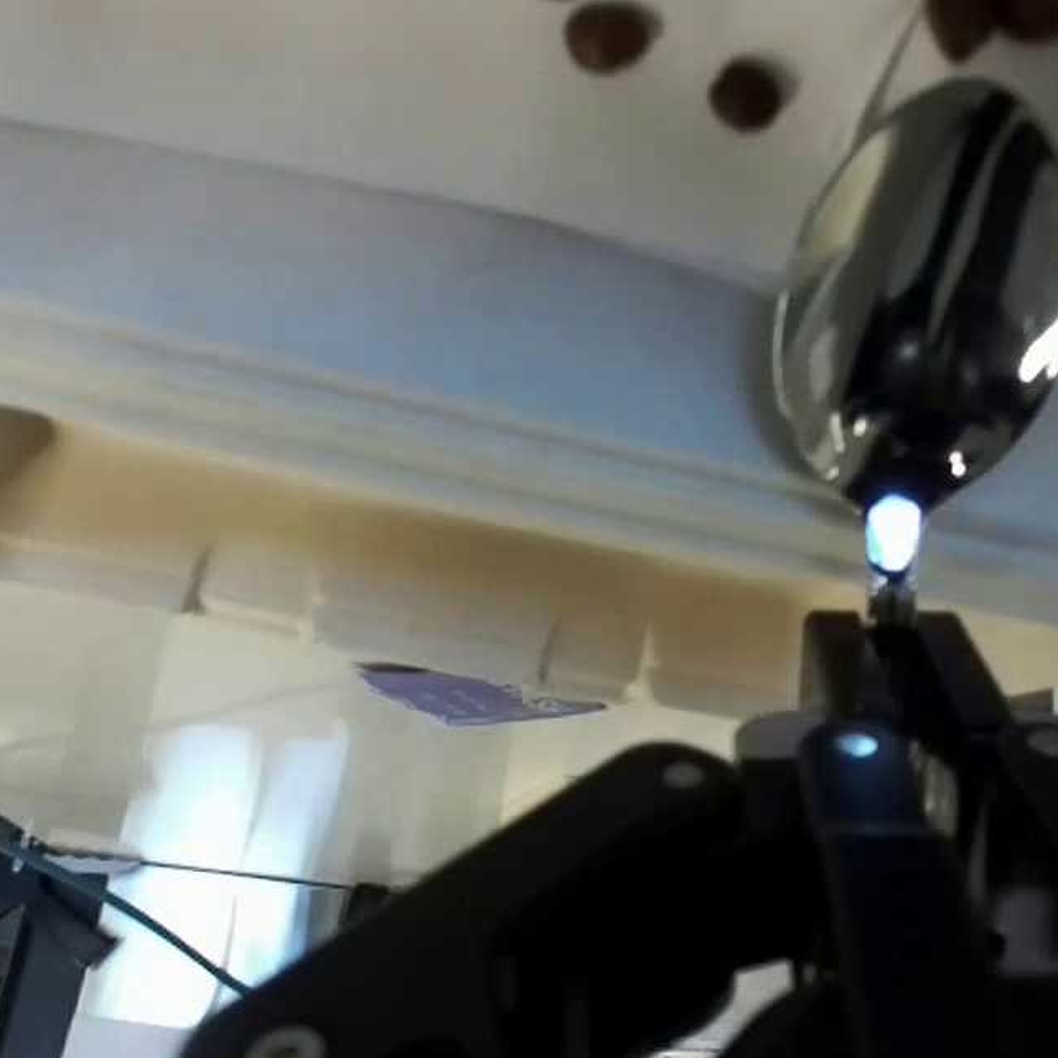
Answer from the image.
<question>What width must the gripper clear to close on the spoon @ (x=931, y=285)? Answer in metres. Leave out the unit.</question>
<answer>0.04</answer>
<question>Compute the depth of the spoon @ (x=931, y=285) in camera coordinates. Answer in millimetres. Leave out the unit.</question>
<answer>139</answer>
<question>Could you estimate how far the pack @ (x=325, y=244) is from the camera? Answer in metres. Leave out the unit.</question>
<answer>0.15</answer>
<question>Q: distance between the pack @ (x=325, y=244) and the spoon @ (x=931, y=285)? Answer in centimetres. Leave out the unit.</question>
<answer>8</answer>
